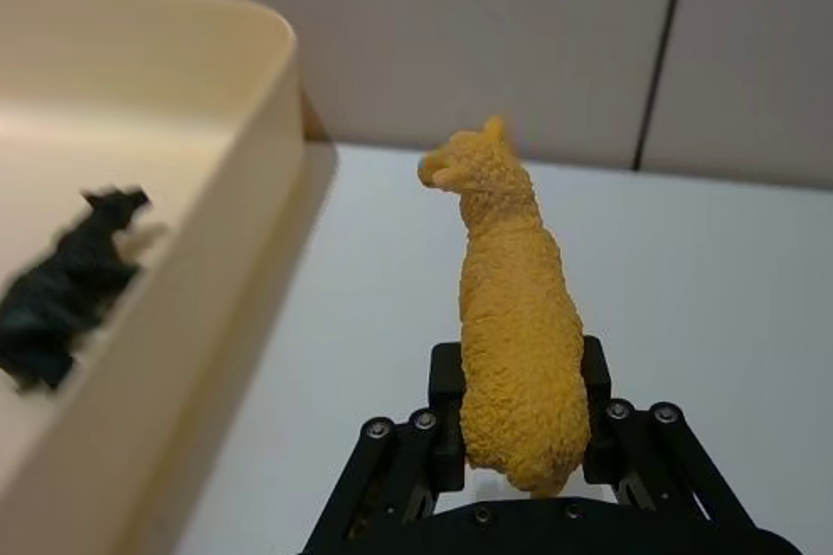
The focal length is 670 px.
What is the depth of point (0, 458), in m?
0.24
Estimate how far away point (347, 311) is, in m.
0.29
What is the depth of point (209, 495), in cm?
23.2
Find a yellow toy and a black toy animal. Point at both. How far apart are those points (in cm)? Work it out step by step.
Yellow toy: pixel (524, 406), depth: about 14.7 cm
Black toy animal: pixel (59, 298), depth: about 26.2 cm
Gap in the image plane: about 18.1 cm
Depth gap = 26.2 - 14.7 = 11.5 cm
Distance = sqrt(gap in the image plane^2 + depth gap^2) = sqrt(18.1^2 + 11.5^2) = 21.4 cm
